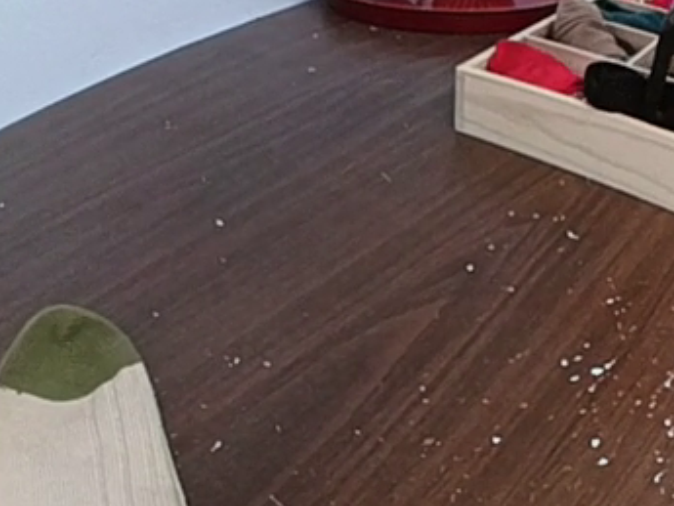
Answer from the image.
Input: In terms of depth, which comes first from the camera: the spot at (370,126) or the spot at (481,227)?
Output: The spot at (481,227).
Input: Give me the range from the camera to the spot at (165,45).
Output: 0.648 meters.
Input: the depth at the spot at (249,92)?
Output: 0.532 meters.
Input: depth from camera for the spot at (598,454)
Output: 0.243 meters.
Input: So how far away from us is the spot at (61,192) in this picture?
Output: 0.439 meters.
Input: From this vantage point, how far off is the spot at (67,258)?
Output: 0.378 meters.
